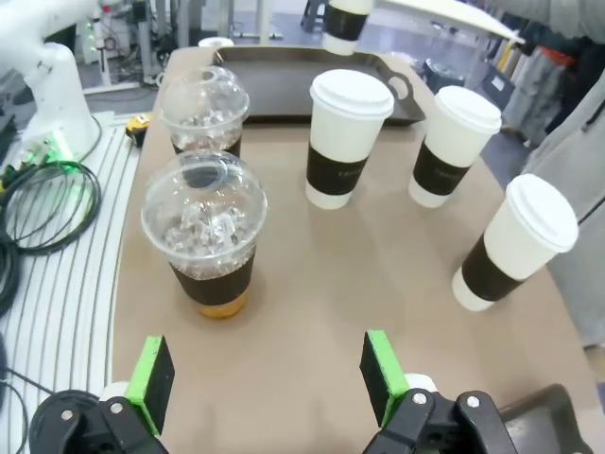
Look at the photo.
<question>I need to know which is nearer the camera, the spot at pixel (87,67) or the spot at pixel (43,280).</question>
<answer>spot at pixel (43,280)</answer>
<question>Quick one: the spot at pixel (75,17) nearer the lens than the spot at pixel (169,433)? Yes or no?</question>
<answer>no</answer>
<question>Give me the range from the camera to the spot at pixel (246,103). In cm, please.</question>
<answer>31.7</answer>
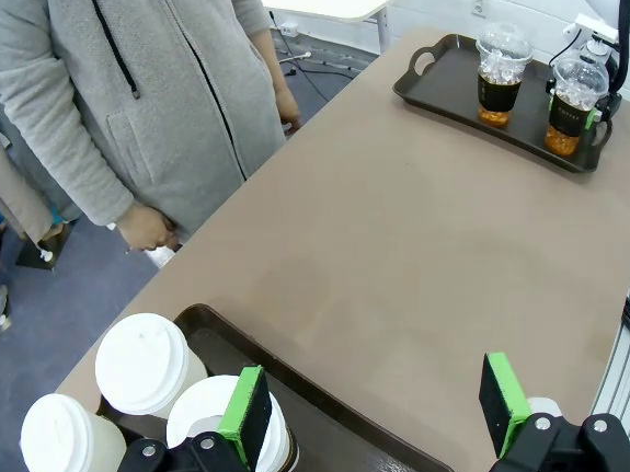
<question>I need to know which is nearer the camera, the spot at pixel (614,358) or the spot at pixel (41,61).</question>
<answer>spot at pixel (41,61)</answer>
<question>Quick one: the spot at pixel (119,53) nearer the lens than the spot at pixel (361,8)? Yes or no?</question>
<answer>yes</answer>
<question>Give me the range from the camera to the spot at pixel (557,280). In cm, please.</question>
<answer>45.5</answer>
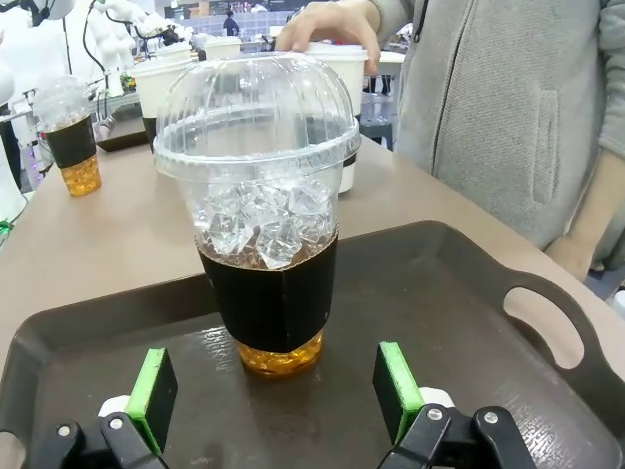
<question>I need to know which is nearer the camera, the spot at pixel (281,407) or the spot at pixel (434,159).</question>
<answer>spot at pixel (281,407)</answer>
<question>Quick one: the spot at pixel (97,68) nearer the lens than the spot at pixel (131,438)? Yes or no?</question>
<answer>no</answer>
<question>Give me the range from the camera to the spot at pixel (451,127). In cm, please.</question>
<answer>48.6</answer>
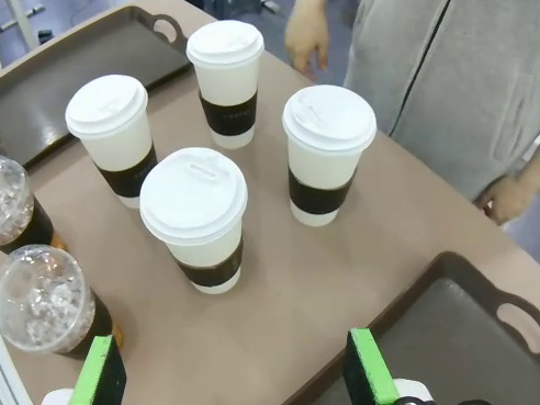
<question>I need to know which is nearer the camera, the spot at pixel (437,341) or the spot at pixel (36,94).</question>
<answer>spot at pixel (437,341)</answer>
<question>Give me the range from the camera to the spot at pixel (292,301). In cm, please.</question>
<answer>43.7</answer>
